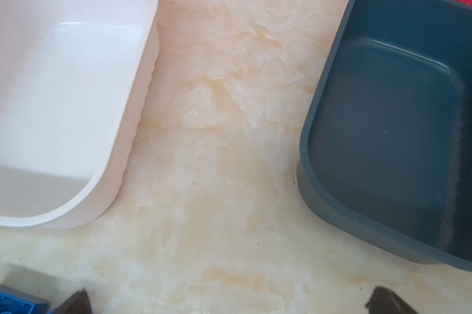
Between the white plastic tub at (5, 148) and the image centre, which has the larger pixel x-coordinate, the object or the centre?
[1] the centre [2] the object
1
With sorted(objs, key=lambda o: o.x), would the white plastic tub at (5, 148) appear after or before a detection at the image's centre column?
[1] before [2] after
1
